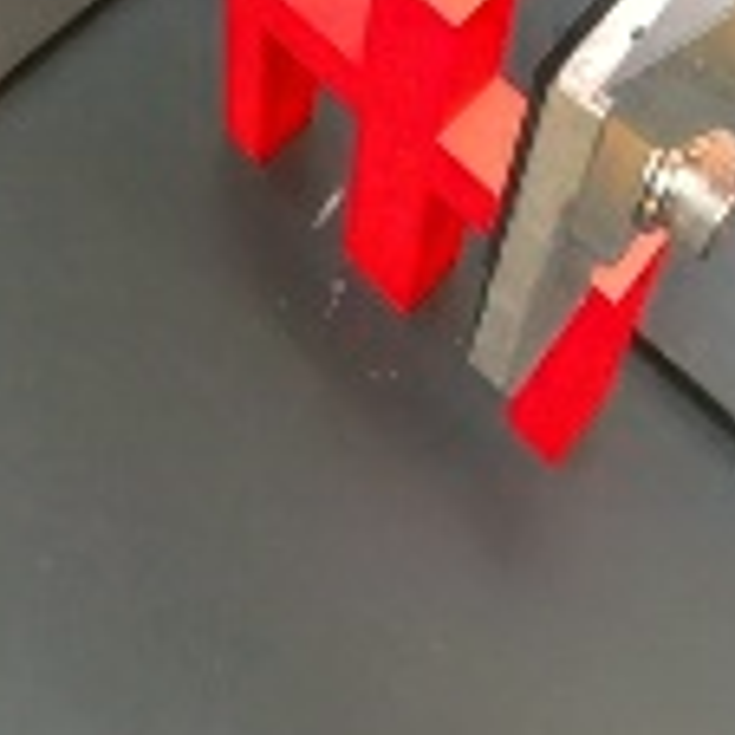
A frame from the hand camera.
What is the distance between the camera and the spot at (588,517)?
About 339 mm from the camera.
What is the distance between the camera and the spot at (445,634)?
About 315 mm from the camera.
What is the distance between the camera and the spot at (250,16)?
About 346 mm from the camera.
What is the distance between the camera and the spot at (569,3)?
About 369 mm from the camera.
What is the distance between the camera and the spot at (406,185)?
About 328 mm from the camera.
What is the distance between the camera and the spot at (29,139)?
About 377 mm from the camera.
